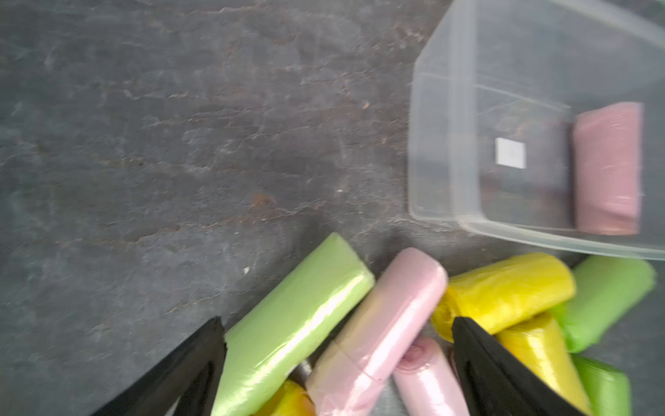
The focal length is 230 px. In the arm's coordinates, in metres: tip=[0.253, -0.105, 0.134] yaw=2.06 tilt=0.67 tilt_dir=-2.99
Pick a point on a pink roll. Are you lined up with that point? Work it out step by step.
Pink roll: pixel (377, 323)
Spot straight below the gripper: (307, 290)
Gap right in the picture ≈ 0.057 m
Gap up in the picture ≈ -0.026 m
Picture right, in the arm's axes = (cos(yaw), sin(yaw)) = (cos(2.06), sin(2.06)) = (-0.470, 0.883)
Picture up, in the arm's axes = (-sin(yaw), cos(yaw)) = (-0.883, -0.470)
Move = gap right · picture right + gap up · picture up = 0.057 · (-0.470, 0.883) + (-0.026) · (-0.883, -0.470) = (-0.004, 0.063) m
Goal = tip + move = (0.253, -0.105) + (-0.004, 0.063) = (0.249, -0.042) m
Length of the move = √((-0.004)² + 0.063²) = 0.063 m
Lined up (within 0.02 m)? 0.063 ≥ 0.02, so no
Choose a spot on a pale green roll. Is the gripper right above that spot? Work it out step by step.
Pale green roll: pixel (295, 321)
Spot straight below the gripper: (307, 290)
Gap right in the picture ≈ -0.008 m
Gap up in the picture ≈ -0.019 m
Picture right, in the arm's axes = (cos(yaw), sin(yaw)) = (cos(2.06), sin(2.06)) = (-0.470, 0.883)
Picture up, in the arm's axes = (-sin(yaw), cos(yaw)) = (-0.883, -0.470)
Move = gap right · picture right + gap up · picture up = -0.008 · (-0.470, 0.883) + (-0.019) · (-0.883, -0.470) = (0.021, 0.002) m
Goal = tip + move = (0.253, -0.105) + (0.021, 0.002) = (0.274, -0.103) m
Length of the move = √(0.021² + 0.002²) = 0.021 m
Lined up (within 0.02 m)? 0.021 ≥ 0.02, so no
